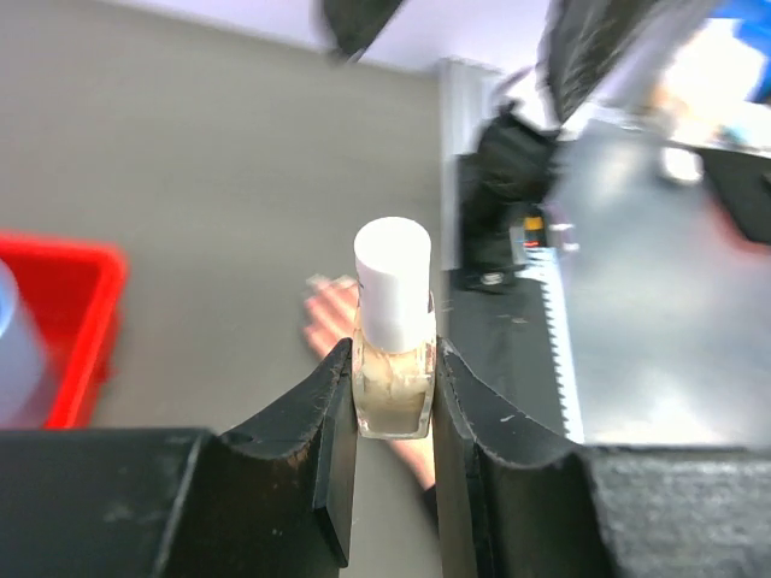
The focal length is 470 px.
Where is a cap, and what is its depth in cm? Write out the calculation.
Pixel: (392, 246)
Edges: (359, 285), (428, 285)
Span in pixels = 428 - 359 = 69 px
True span ≈ 1.5 cm
Depth = focal length * true span / span in pixels = 470 * 1.5 / 69 = 10.2 cm
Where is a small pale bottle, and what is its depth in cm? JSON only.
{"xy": [394, 330], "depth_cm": 10.7}
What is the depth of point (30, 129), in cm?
47.4
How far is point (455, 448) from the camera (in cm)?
7.8
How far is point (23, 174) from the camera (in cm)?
44.5
